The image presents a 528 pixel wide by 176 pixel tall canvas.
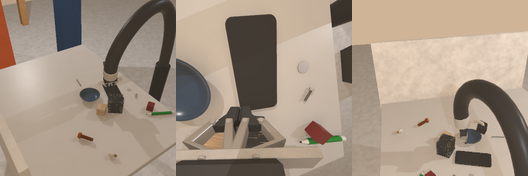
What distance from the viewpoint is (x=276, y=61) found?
15.6 cm

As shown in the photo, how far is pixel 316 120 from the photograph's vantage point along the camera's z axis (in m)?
0.235

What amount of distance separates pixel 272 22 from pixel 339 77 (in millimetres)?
1666

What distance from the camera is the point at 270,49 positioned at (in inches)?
5.45

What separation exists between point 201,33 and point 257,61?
0.094m

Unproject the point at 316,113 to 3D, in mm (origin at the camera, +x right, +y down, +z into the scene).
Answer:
(128, 64, 225)

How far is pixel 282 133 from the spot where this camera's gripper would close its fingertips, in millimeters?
172

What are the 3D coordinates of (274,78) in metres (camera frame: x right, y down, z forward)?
(0.019, -0.018, 0.157)

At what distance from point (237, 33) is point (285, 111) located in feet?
0.592

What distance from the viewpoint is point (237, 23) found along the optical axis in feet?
0.376

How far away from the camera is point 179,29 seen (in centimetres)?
10.4

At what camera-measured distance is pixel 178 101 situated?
0.131 metres

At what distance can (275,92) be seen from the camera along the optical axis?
0.168m

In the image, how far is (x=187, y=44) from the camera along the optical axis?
0.112 meters

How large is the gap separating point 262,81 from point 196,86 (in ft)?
0.389

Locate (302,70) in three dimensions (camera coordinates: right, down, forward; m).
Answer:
(0.074, -0.035, 0.173)

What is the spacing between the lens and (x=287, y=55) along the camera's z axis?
15.8cm

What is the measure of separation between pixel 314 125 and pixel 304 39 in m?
0.197

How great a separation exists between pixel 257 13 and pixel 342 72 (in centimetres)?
166.5
